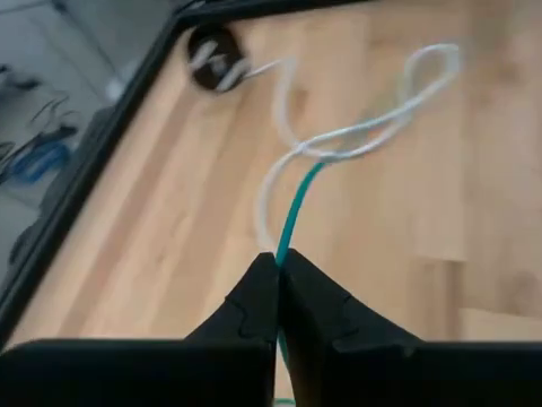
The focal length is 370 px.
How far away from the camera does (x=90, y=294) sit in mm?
315

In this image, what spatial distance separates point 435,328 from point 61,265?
0.33 metres

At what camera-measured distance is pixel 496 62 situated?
33.7 cm

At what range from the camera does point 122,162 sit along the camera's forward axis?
1.323 feet

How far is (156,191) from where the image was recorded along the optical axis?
363 millimetres

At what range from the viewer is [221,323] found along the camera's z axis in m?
0.06

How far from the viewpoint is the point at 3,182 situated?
1753 mm

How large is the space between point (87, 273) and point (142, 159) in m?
0.13

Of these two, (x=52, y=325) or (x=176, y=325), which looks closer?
(x=176, y=325)

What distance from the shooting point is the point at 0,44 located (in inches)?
107.82

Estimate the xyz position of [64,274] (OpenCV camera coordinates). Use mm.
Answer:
(-198, 68, 335)

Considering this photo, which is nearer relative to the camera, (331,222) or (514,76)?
(331,222)

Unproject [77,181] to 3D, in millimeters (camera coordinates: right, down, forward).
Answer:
(-210, -24, 382)

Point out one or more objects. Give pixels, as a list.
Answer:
- teal cord [295,215]

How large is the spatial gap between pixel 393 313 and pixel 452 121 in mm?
172

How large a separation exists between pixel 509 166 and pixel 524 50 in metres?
0.13

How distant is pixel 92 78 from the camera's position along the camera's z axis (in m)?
2.06

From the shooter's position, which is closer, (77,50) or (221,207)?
(221,207)
